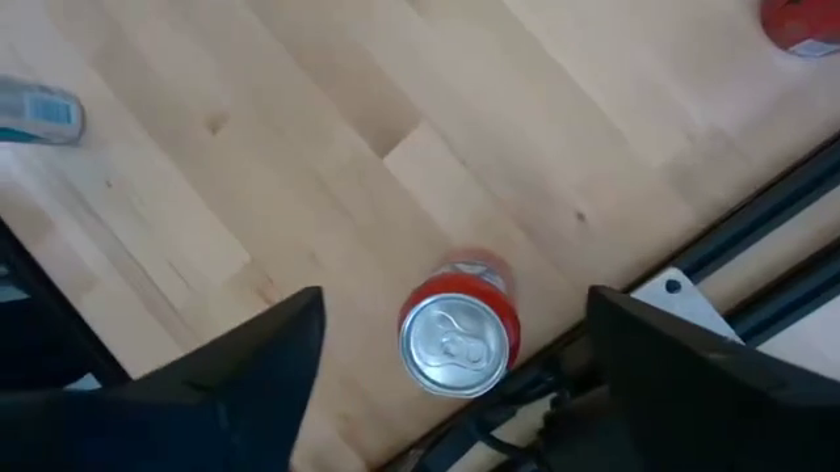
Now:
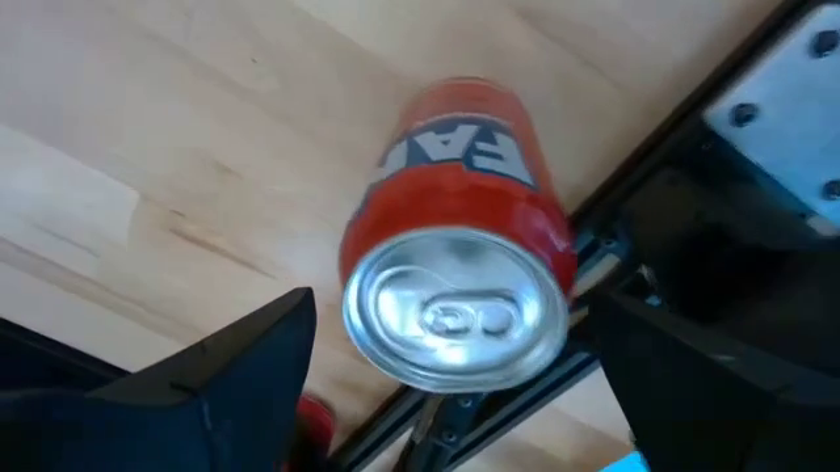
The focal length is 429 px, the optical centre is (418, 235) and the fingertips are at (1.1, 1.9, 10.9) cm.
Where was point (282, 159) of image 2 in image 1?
[353, 264]
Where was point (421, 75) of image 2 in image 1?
[457, 240]
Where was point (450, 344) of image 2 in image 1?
[447, 362]
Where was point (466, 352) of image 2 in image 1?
[453, 371]
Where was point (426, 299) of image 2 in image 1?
[447, 328]
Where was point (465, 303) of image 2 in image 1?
[463, 339]
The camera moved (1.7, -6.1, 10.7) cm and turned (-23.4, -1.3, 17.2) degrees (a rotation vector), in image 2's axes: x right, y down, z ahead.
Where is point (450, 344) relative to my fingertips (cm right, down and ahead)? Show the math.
Match in image 1: (447, 362)
Lens distortion: small
Corrected for the turn = (447, 362) rotated by (23.4, 1.3, -17.2) degrees = (465, 170)
Shift in y = 170 - 344 = -174 px
Pixels from centre = 170 - 235 = -65 px
Depth = (focal length * move down - pixels from centre * move ahead) / shift = (429 * (-6.1) - (-65) * 10.7) / (-174) = (-2616.9 - (-695.5)) / (-174) = -1921.4 / (-174) = 11.0 cm
Right of the camera = (x - centre x) * depth / focal length = (450 - 418) * 11.0 / 429 = 0.8 cm
Down from the camera = (y - centre y) * depth / focal length = (344 - 235) * 11.0 / 429 = 2.8 cm
From the fingertips = (right, down, depth) - fingertips = (0.8, 2.8, 11.0) - (1.1, 1.9, 10.9) = (-0.3, 0.9, 0.1) cm
Is that point where the fingertips would close? yes
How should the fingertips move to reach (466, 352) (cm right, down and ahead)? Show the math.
Match in image 1: (453, 371)
Lens distortion: small
Corrected for the turn = (453, 371) rotated by (23.4, 1.3, -17.2) degrees = (473, 177)
Shift in y = 177 - 352 = -175 px
Pixels from centre = 177 - 235 = -58 px
Depth = (focal length * move down - pixels from centre * move ahead) / shift = (429 * (-6.1) - (-58) * 10.7) / (-175) = (-2616.9 - (-620.6)) / (-175) = -1996.3 / (-175) = 11.4 cm
Right of the camera = (x - centre x) * depth / focal length = (466 - 418) * 11.4 / 429 = 1.3 cm
Down from the camera = (y - centre y) * depth / focal length = (352 - 235) * 11.4 / 429 = 3.1 cm
From the fingertips = (right, down, depth) - fingertips = (1.3, 3.1, 11.4) - (1.1, 1.9, 10.9) = (0.2, 1.2, 0.5) cm
Is that point where the fingertips would close? maybe
